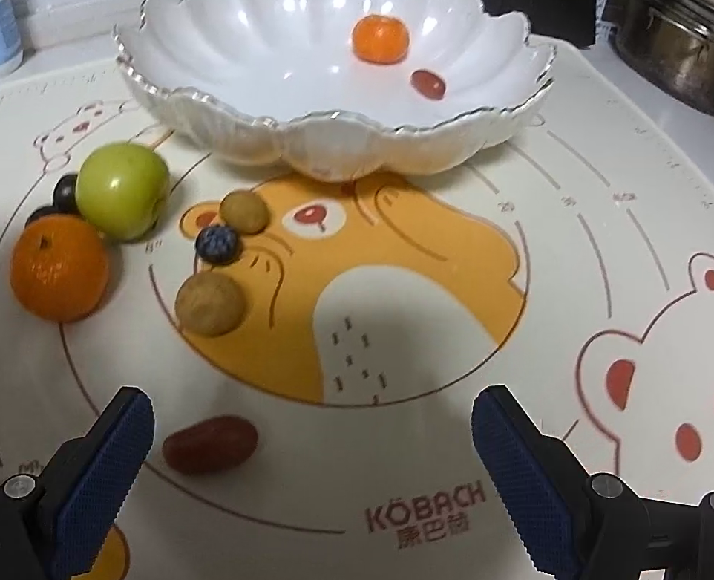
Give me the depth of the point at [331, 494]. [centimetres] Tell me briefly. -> That's 15.0 centimeters.
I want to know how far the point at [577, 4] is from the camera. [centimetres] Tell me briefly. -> Its depth is about 40.9 centimeters.
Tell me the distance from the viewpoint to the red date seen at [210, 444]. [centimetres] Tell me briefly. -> 14.1 centimeters, roughly.
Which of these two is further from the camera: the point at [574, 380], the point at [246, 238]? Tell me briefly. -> The point at [246, 238] sits farther back.
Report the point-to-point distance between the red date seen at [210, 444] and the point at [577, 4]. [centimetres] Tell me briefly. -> It comes to 55.5 centimeters.
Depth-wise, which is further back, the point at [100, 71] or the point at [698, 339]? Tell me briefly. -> The point at [100, 71] is further.
